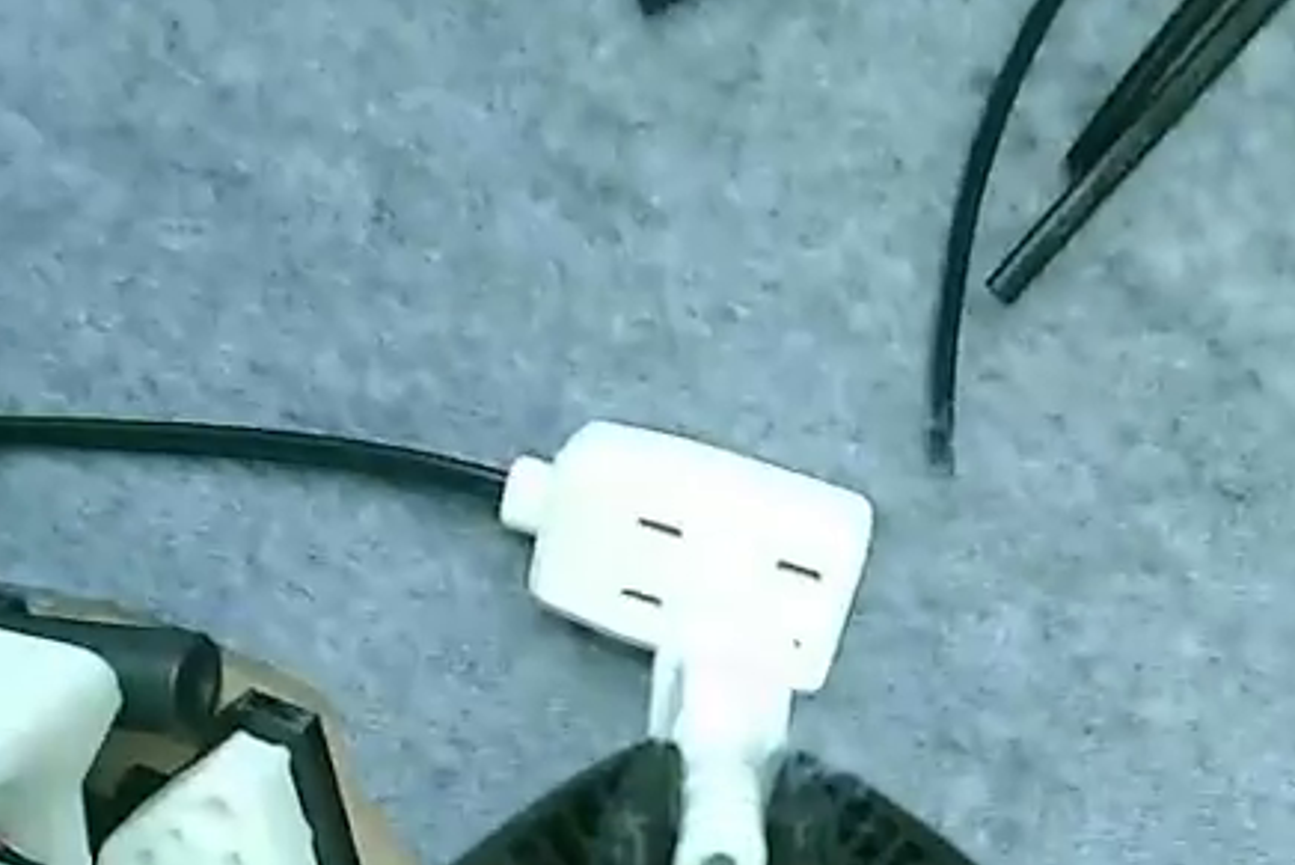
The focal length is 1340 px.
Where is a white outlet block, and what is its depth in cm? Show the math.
Pixel: (693, 536)
Opposite edges: (507, 494), (853, 602)
Size in pixels = √((853 - 507)² + (602 - 494)²) = 362 px
Actual size ≈ 5.7 cm
Depth = focal length × actual size / size in pixels = 1340 × 5.7 / 362 = 21.1 cm
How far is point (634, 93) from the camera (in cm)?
19.7
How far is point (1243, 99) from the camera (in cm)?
19.3
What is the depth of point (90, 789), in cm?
23.5
